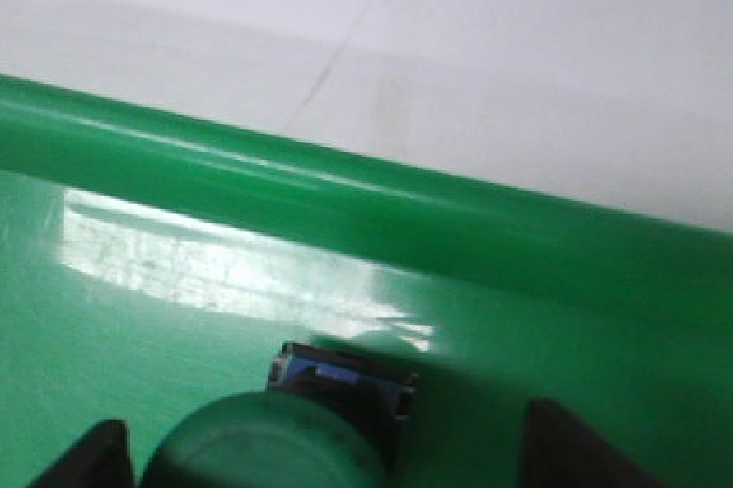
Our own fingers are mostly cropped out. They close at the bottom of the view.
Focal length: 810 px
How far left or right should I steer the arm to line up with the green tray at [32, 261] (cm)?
Left: 7.5 cm
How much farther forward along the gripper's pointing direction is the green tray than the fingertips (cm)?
9.1 cm
